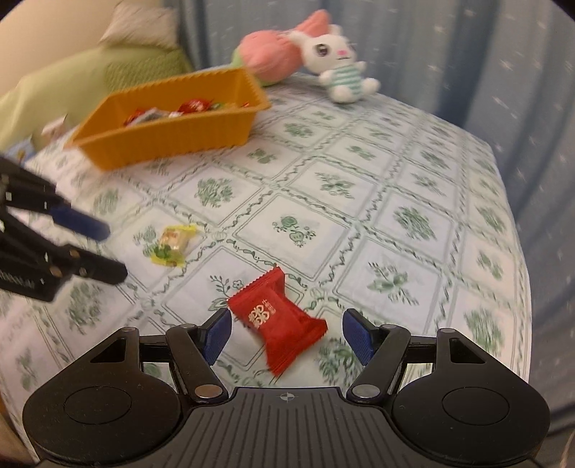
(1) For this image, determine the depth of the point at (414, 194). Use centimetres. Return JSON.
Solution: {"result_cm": 29.6}
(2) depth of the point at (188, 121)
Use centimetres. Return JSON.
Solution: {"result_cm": 27.2}
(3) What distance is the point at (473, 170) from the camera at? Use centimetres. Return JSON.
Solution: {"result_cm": 36.1}
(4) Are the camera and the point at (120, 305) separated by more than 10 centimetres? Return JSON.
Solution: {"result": true}
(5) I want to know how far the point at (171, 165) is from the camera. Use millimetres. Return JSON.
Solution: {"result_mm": 308}
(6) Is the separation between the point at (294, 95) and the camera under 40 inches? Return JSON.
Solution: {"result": true}
